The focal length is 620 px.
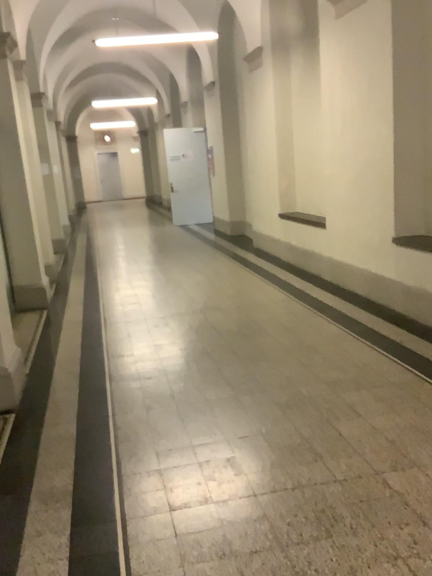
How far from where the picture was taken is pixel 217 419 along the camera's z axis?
3638 mm

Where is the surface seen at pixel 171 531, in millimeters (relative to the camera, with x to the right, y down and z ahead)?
(-188, 1026, 2568)

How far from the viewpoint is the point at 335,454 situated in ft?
10.2

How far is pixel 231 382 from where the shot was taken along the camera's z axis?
4.23 m

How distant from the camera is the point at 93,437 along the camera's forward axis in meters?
3.54

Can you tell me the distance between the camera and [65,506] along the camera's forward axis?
2.86 m

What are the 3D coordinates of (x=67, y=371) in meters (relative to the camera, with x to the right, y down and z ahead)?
(-1.13, 0.64, 4.69)

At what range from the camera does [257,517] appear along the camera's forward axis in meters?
2.63

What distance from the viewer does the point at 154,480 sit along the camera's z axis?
3.00 m

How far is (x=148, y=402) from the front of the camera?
13.0 ft

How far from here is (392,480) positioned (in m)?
2.84

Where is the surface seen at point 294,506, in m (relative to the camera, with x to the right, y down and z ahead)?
(0.35, 0.96, 2.69)

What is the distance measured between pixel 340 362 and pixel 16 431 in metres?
2.29
